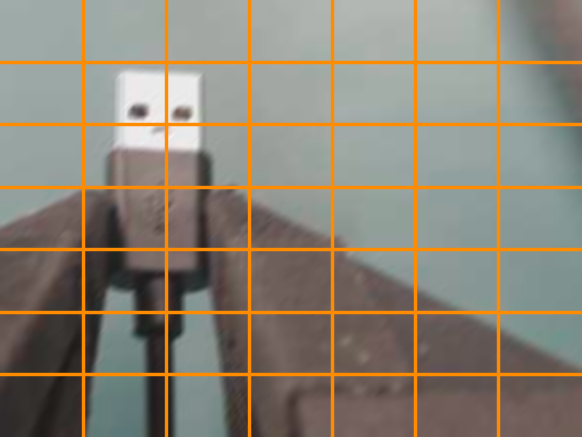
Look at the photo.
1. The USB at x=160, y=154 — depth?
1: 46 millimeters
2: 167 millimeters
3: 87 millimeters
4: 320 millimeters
2: 167 millimeters
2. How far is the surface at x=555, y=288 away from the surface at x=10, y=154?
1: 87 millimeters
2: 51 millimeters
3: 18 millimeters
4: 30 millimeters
1: 87 millimeters
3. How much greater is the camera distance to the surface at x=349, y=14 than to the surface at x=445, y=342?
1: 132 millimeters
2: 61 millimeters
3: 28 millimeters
1: 132 millimeters
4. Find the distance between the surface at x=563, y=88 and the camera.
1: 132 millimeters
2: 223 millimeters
2: 223 millimeters
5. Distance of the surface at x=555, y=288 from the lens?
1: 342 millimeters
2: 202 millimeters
2: 202 millimeters
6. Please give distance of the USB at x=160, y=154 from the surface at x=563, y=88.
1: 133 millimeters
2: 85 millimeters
2: 85 millimeters
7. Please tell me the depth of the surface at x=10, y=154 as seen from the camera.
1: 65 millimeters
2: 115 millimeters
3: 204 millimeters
3: 204 millimeters
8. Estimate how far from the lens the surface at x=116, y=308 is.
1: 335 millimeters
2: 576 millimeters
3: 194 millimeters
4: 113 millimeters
3: 194 millimeters
